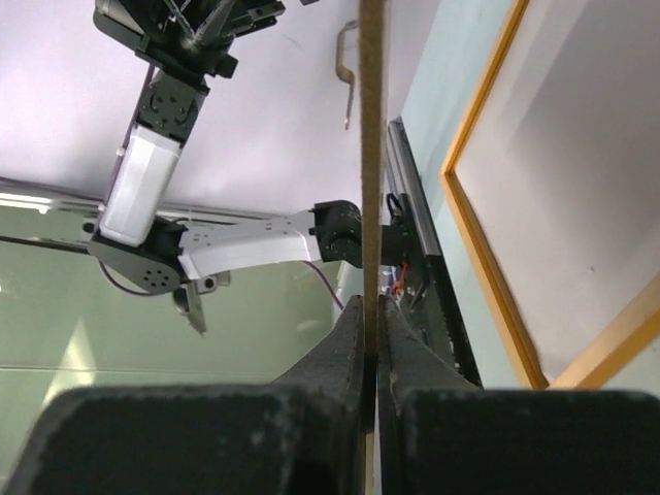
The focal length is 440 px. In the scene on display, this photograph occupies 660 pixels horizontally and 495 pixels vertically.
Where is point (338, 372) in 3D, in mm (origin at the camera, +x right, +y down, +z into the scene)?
(2, 23, 81)

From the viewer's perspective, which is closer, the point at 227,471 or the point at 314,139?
the point at 227,471

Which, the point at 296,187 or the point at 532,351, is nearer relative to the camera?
the point at 532,351

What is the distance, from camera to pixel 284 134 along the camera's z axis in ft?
2.951

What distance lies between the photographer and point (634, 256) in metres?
0.261

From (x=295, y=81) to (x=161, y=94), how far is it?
14.94 inches

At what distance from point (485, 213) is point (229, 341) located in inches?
48.95

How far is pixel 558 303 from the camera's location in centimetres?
32.6

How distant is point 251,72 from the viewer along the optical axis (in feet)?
2.649

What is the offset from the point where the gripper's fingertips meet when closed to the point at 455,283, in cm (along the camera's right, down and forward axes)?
(13.7, 2.5, 37.6)

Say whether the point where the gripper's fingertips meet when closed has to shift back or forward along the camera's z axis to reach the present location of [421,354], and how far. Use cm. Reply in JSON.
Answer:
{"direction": "back", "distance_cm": 5.9}

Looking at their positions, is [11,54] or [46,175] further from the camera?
[46,175]

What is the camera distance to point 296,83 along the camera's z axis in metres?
0.822

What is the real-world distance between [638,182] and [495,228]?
173 mm

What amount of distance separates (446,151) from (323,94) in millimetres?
336

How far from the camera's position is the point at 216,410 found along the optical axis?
34mm

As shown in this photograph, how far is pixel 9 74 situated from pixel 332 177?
1.931 ft

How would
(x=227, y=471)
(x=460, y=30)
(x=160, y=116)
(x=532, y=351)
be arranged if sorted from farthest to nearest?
(x=460, y=30), (x=160, y=116), (x=532, y=351), (x=227, y=471)

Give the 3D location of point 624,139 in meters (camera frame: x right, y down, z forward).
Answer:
(0.199, -0.073, 0.280)

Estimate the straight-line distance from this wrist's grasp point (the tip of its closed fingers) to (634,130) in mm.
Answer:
243

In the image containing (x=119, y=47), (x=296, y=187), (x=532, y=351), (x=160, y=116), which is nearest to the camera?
(x=532, y=351)

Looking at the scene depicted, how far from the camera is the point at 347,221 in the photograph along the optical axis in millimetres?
631

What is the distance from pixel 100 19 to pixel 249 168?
50.6 centimetres

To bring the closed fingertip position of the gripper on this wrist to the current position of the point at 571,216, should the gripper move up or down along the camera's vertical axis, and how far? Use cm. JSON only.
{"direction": "up", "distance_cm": 4.2}

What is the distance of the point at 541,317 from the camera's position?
1.131ft

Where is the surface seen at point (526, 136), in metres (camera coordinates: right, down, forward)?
(0.184, -0.104, 0.398)

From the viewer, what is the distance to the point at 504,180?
42.5cm
